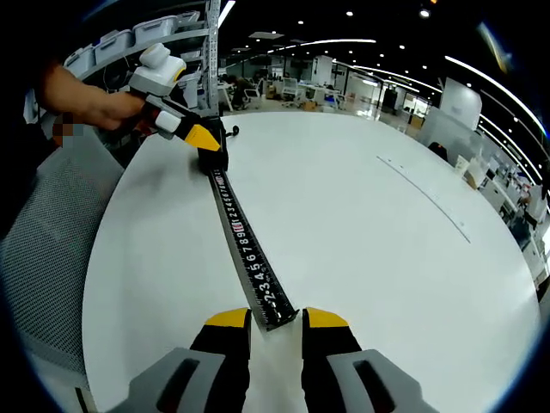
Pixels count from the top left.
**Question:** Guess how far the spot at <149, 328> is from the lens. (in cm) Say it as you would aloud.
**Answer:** Ten centimetres.

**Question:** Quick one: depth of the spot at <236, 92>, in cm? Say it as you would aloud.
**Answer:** Three hundred six centimetres.

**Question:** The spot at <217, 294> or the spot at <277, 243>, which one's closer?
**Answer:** The spot at <217, 294>.

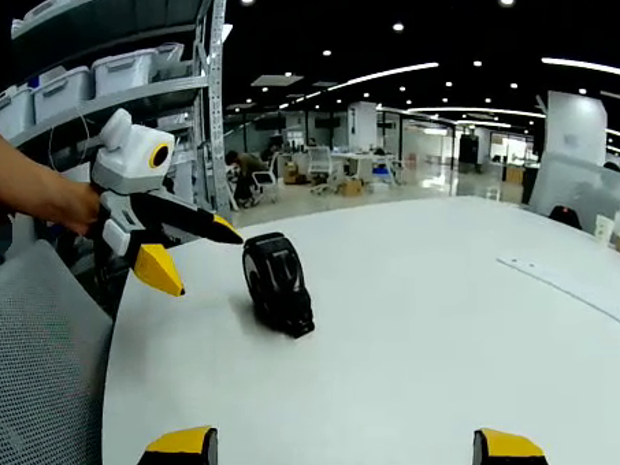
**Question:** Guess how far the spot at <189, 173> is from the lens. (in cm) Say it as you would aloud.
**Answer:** One hundred eleven centimetres.

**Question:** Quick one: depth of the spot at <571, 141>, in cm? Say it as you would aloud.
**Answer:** Two hundred ninety-seven centimetres.

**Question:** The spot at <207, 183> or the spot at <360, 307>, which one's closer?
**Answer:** The spot at <360, 307>.

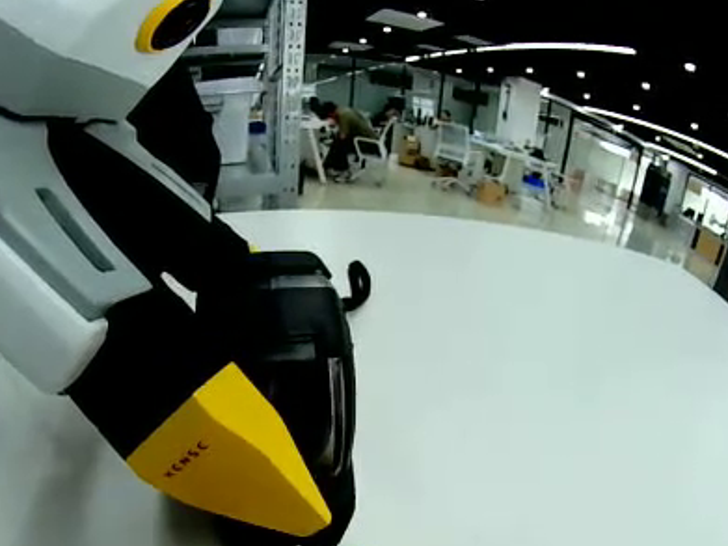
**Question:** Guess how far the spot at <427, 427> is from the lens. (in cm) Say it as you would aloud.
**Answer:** Eighteen centimetres.

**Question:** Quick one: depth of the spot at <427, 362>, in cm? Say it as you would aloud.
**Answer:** Twenty-three centimetres.

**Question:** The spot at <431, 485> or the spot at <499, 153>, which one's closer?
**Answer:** The spot at <431, 485>.

